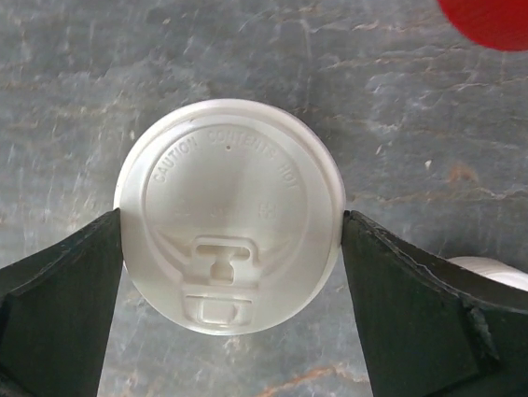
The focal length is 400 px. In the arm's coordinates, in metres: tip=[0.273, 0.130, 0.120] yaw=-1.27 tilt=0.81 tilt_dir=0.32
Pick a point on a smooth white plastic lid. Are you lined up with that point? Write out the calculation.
Smooth white plastic lid: pixel (229, 196)
Spot straight below the gripper: (233, 219)
Offset right in the picture ~ 0.000 m
Offset up in the picture ~ 0.009 m
Picture right, in the arm's axes = (cos(yaw), sin(yaw)) = (cos(-1.27), sin(-1.27)) = (0.296, -0.955)
Picture up, in the arm's axes = (-sin(yaw), cos(yaw)) = (0.955, 0.296)
Move = offset right * picture right + offset up * picture up = 0.000 * (0.296, -0.955) + 0.009 * (0.955, 0.296) = (0.009, 0.003) m
Goal = tip + move = (0.273, 0.130) + (0.009, 0.003) = (0.282, 0.133) m
Distance to move = sqrt(0.009**2 + 0.003**2) = 0.009 m
Lined up (within 0.02 m)? 0.009 < 0.02, so yes
